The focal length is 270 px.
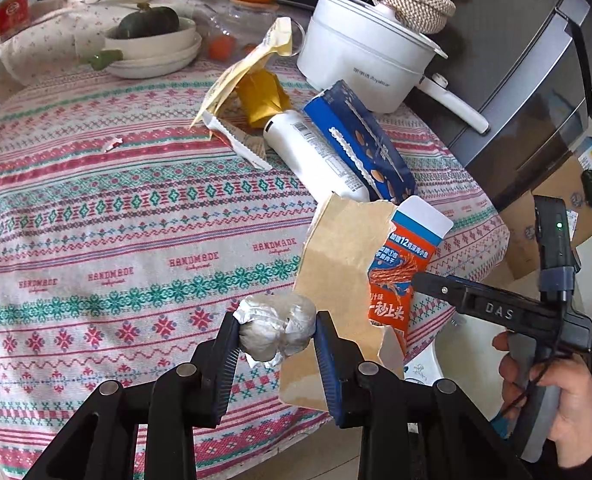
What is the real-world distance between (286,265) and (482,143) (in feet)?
1.901

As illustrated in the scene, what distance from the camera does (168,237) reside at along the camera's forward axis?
0.653 feet

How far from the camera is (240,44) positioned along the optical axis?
1.166 feet

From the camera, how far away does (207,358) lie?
3.10 inches

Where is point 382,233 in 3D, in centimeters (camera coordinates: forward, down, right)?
(22.6, -0.6, 7.7)

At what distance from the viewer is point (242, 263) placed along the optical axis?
211 millimetres

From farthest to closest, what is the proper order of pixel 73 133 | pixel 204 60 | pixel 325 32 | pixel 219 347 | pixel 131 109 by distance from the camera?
1. pixel 204 60
2. pixel 325 32
3. pixel 131 109
4. pixel 73 133
5. pixel 219 347

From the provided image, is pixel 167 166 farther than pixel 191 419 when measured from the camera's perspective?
Yes

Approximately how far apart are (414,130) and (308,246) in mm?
393

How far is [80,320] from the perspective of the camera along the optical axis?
0.451ft

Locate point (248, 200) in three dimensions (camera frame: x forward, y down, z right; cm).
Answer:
(24.5, -3.8, -4.4)

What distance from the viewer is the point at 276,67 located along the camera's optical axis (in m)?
0.411

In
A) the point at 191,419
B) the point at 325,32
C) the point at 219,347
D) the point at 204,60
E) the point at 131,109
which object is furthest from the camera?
the point at 204,60

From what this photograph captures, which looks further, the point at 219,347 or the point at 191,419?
the point at 219,347

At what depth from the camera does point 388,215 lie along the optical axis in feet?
0.725

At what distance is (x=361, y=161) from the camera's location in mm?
251

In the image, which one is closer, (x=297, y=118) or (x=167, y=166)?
(x=167, y=166)

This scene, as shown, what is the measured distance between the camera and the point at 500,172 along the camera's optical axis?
68.0 cm

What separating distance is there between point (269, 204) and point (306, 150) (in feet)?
0.212

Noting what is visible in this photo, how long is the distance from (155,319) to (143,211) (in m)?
0.097

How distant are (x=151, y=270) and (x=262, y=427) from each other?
14.4 centimetres

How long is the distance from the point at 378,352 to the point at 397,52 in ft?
1.288

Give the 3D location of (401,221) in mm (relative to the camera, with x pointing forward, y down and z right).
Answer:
(223, -17, 94)
